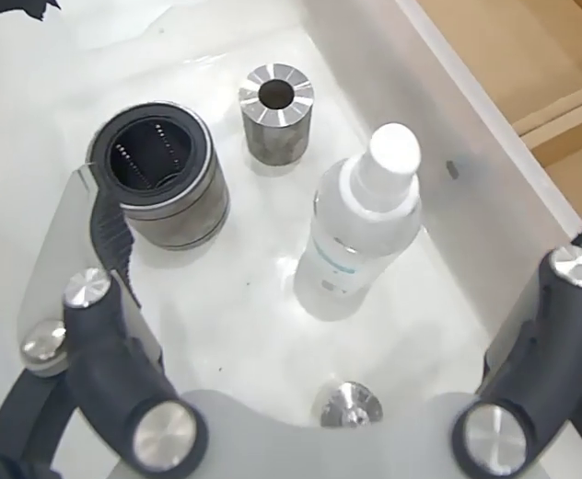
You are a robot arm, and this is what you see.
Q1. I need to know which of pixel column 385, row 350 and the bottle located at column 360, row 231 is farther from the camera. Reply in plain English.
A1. Comparing the bottle located at column 360, row 231 and pixel column 385, row 350, the more distant object is pixel column 385, row 350.

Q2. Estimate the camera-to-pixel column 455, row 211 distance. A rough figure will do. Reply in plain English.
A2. Measured from the camera, pixel column 455, row 211 is 21 centimeters away.

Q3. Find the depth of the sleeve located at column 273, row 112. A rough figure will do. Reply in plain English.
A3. The range from the camera to the sleeve located at column 273, row 112 is 21 centimeters.

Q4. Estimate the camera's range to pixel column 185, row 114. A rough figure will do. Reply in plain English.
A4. Looking through the camera, pixel column 185, row 114 is about 19 centimeters away.

